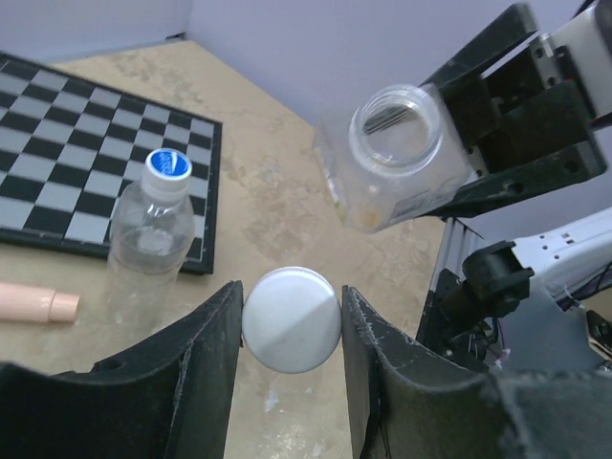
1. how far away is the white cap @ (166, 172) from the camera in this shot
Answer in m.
0.244 m
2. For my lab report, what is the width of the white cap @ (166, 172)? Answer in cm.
2.9 cm
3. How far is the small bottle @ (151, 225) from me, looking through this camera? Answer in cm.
26.6 cm
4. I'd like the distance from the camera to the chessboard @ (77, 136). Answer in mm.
477 mm
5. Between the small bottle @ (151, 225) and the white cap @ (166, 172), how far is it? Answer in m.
0.045 m
